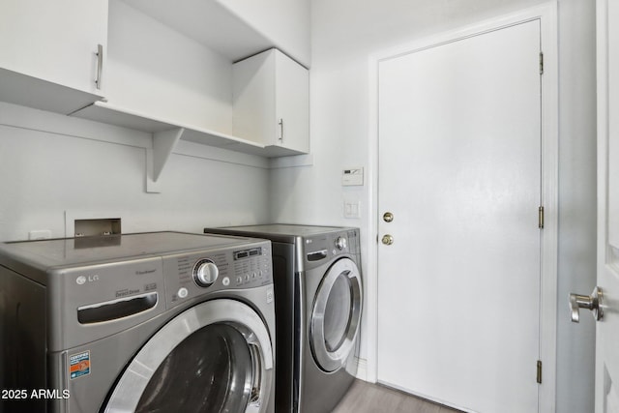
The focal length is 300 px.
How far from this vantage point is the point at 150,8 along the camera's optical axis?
1475 mm

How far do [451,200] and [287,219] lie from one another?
44.6 inches

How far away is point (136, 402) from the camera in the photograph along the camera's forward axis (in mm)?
725

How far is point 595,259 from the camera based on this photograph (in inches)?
51.8

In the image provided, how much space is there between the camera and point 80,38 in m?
1.01

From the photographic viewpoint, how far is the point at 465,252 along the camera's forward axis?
160 centimetres

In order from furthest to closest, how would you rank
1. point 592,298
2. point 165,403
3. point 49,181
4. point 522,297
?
point 522,297, point 49,181, point 165,403, point 592,298

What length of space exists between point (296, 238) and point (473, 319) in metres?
1.07

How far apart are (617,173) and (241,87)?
1905 mm

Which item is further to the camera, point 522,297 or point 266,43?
point 266,43

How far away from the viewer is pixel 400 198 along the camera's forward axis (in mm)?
1794

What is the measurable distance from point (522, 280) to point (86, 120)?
2.20 metres

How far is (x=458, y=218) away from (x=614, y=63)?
111cm

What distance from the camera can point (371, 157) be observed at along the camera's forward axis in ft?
6.19

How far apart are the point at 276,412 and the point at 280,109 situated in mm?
1637

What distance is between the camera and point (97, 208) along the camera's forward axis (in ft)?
4.51

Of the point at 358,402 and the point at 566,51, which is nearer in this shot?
the point at 566,51

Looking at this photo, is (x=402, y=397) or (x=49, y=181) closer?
(x=49, y=181)

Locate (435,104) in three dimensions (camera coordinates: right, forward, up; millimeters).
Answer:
(720, 1684, 579)

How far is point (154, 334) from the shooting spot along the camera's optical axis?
2.48ft

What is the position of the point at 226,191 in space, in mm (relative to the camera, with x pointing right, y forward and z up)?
(-558, 1989, 98)

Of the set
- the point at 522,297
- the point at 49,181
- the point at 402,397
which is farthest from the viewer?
the point at 402,397

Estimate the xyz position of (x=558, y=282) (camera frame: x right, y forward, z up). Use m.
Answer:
(1.17, 1.38, -0.36)
